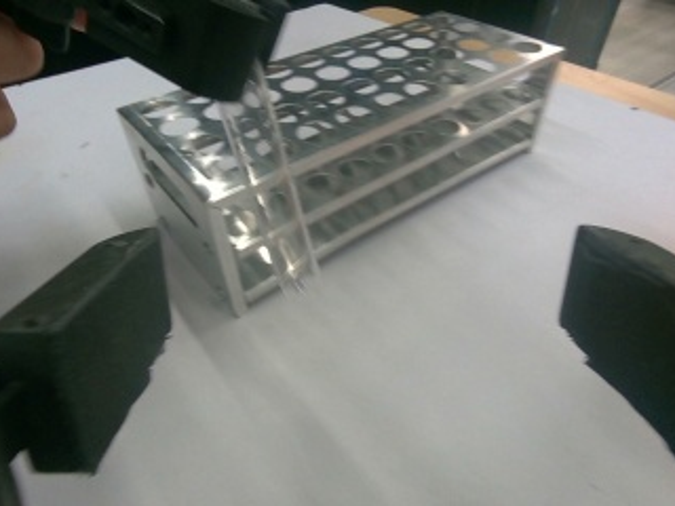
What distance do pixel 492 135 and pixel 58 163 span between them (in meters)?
0.309

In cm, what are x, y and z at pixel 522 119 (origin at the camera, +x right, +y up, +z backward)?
(12.3, 9.0, -30.7)

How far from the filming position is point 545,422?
0.614ft

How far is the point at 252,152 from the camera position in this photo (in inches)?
7.91

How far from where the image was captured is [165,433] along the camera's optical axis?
18.6 cm

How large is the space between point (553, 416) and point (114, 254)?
0.598 feet

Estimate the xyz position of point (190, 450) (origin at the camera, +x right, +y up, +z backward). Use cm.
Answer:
(-5.8, -7.9, -18.1)

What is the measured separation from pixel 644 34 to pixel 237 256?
9.665 ft

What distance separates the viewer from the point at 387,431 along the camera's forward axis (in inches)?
7.31

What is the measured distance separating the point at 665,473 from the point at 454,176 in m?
0.182

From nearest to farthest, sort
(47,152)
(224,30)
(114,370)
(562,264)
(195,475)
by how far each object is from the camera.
(114,370) → (224,30) → (195,475) → (562,264) → (47,152)

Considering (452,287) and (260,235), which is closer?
(260,235)

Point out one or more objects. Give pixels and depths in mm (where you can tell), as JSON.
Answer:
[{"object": "metal rack", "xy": [340, 135], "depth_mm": 211}, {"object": "tube", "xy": [277, 199]}]

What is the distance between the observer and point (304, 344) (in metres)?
0.216

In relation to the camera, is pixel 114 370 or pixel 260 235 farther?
pixel 260 235

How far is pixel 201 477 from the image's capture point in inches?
6.84

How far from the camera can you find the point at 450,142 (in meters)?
0.263

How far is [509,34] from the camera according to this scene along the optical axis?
29.8 centimetres
